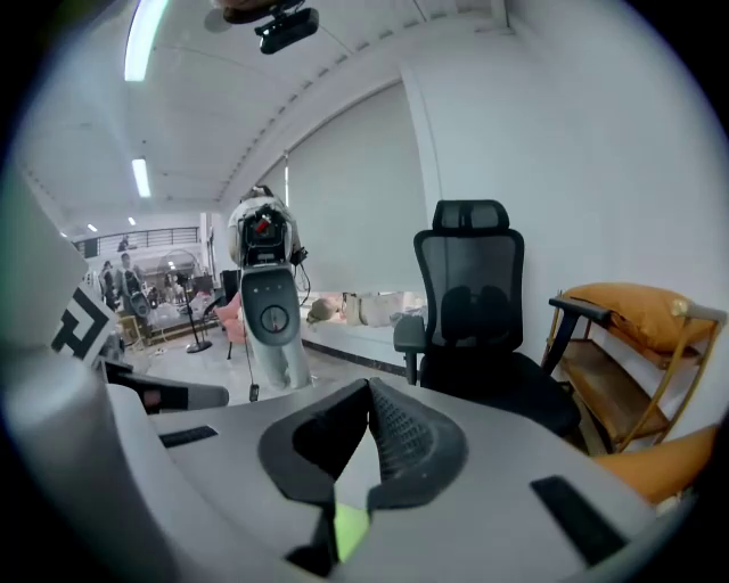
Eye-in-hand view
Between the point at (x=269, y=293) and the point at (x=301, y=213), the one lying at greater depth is the point at (x=301, y=213).
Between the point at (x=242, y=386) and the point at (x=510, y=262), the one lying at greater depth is the point at (x=242, y=386).
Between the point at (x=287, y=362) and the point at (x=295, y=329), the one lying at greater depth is the point at (x=287, y=362).
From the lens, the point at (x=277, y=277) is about 98.5 cm away.
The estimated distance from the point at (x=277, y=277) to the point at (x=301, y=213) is 136.0 cm.
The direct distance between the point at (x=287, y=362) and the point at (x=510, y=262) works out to 164.1 cm.
